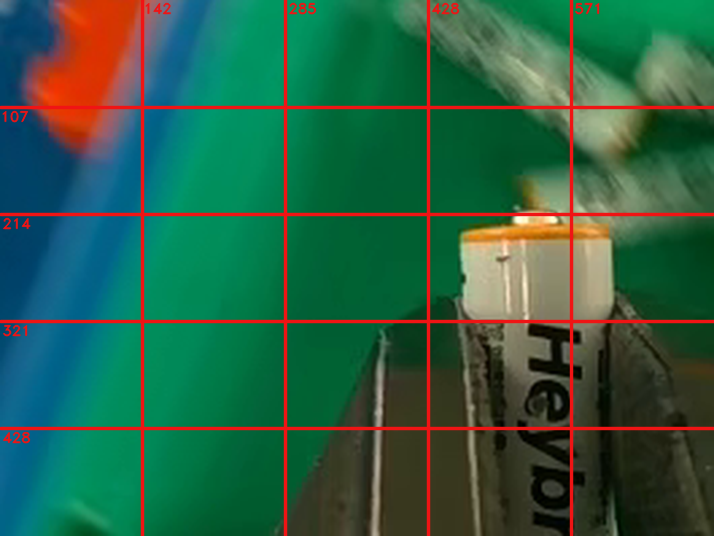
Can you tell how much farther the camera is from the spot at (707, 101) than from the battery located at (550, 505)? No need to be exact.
about 10 cm
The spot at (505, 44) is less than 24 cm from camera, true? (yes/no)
yes
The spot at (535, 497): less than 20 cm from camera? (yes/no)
yes
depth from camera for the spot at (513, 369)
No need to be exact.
about 9 cm
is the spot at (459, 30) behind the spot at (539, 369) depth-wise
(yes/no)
yes
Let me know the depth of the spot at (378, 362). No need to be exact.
about 8 cm
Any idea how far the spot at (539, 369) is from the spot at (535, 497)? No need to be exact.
about 1 cm
